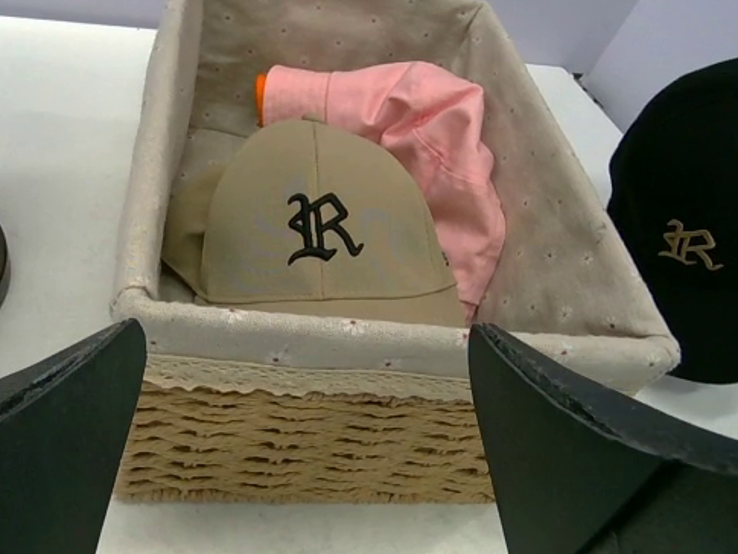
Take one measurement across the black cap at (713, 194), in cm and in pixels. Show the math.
Real size ≈ 24.9 cm
Endpoints: (713, 66), (713, 382)
Size in the image = 382 - 66 = 316 px
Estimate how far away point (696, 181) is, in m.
0.43
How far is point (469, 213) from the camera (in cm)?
40.8
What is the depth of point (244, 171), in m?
0.38
